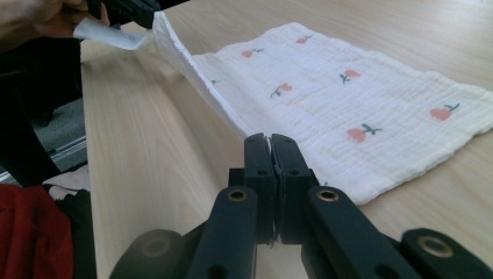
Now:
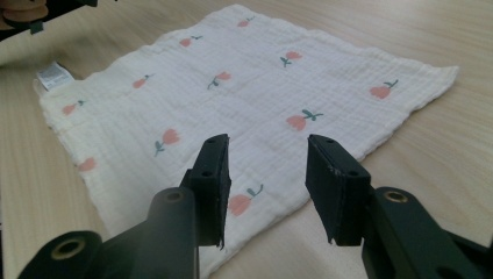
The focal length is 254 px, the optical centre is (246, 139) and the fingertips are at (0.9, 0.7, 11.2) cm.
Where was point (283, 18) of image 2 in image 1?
[340, 37]
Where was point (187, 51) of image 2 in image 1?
[249, 62]
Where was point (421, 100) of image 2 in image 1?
[484, 125]
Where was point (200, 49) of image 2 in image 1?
[261, 61]
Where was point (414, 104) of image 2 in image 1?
[476, 128]
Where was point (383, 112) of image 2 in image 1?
[443, 133]
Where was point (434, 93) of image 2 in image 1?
out of view
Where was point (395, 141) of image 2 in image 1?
[453, 162]
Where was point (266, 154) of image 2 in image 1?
[329, 160]
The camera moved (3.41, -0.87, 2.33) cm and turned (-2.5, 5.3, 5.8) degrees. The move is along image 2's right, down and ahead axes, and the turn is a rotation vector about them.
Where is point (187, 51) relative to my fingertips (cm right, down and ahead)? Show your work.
Same point in image 1: (249, 62)
Lens distortion: small
Without the rotation = (249, 62) rotated by (2.5, -5.3, -5.8) degrees = (217, 51)
Shift in x = 217 − 187 = 30 px
Pixels from centre = 217 − 246 = -29 px
Depth = (focal length × move right − pixels from centre × move ahead) / shift = (254 × 3.41 − (-29) × 2.33) / 30 = (866.14 − (-67.57)) / 30 = 933.71 / 30 = 31.1 cm
Right of the camera = (x − centre x) × depth / focal length = (187 − 246) × 31.1 / 254 = -7.2 cm
Down from the camera = (y − centre y) × depth / focal length = (51 − 139) × 31.1 / 254 = -10.8 cm
From the fingertips = (right, down, depth) − fingertips = (-7.2, -10.8, 31.1) − (0.9, 0.7, 11.2) = (-8.1, -11.5, 19.9) cm
Between the fingers? no
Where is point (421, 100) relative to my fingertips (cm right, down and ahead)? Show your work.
Same point in image 1: (484, 125)
Lens distortion: small
Without the rotation = (484, 125) rotated by (2.5, -5.3, -5.8) degrees = (441, 94)
Shift in x = 441 − 421 = 20 px
Pixels from centre = 441 − 246 = 195 px
Depth = (focal length × move right − pixels from centre × move ahead) / shift = (254 × 3.41 − 195 × 2.33) / 20 = (866.14 − 454.35) / 20 = 411.79 / 20 = 20.6 cm
Right of the camera ≈ 14.4 cm
Down from the camera ≈ -3.2 cm
From the fingertips = (right, down, depth) − fingertips = (14.4, -3.2, 20.6) − (0.9, 0.7, 11.2) = (13.5, -3.9, 9.4) cm
Between the fingers? no
